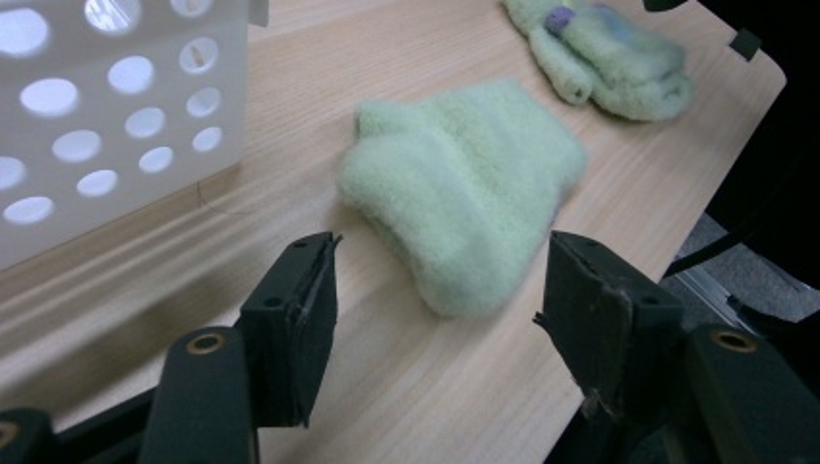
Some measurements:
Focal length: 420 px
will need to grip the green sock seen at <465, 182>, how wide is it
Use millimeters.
83
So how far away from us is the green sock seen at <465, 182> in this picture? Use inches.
5.8
